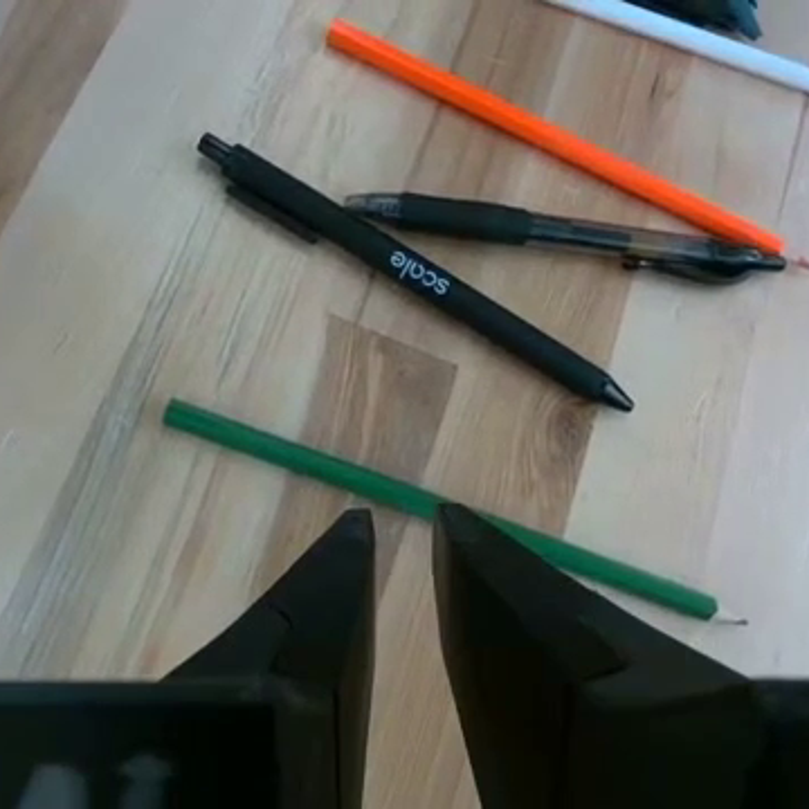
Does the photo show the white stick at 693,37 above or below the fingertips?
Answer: Above
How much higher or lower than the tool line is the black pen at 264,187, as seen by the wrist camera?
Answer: Up 4.5 centimeters
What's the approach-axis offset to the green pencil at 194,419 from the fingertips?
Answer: 8.5 centimeters
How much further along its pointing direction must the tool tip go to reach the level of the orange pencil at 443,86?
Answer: 15.2 centimeters
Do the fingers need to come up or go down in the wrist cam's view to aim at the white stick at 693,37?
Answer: Up
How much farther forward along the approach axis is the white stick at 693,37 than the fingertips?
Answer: 18.3 centimeters
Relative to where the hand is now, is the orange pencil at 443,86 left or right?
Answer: Right
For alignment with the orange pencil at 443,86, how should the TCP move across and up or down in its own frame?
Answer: Right 2.4 centimeters; up 7.4 centimeters
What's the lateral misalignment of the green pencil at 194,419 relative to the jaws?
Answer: Left 4.7 centimeters
